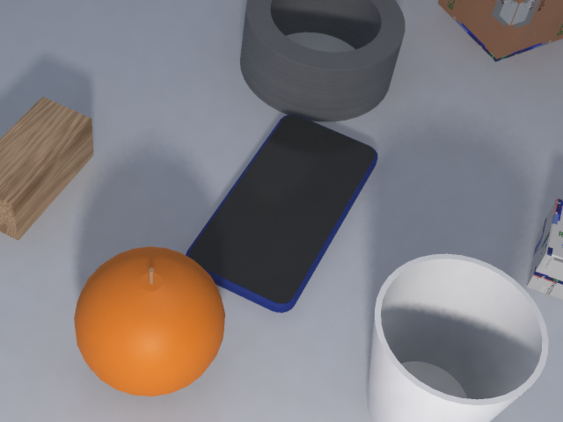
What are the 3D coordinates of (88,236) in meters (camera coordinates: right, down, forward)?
(-0.114, 0.015, 0.552)

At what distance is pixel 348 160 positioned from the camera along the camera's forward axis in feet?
1.984

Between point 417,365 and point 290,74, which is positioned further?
point 290,74

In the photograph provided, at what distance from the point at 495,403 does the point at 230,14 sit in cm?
38.6

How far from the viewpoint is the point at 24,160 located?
54.0cm

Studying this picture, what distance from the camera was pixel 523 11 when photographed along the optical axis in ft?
2.182

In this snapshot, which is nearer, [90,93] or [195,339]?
[195,339]

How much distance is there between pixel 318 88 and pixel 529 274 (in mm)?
179

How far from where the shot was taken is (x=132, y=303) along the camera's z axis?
44.6 centimetres

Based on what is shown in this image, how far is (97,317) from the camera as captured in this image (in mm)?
449

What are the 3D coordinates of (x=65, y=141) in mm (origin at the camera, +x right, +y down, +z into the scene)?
(-128, -41, 553)

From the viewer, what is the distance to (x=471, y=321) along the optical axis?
1.606ft

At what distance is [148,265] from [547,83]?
368 mm

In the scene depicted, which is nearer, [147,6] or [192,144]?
[192,144]

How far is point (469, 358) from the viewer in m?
0.502

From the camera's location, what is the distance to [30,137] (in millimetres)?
552

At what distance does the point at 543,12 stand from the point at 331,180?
220 millimetres
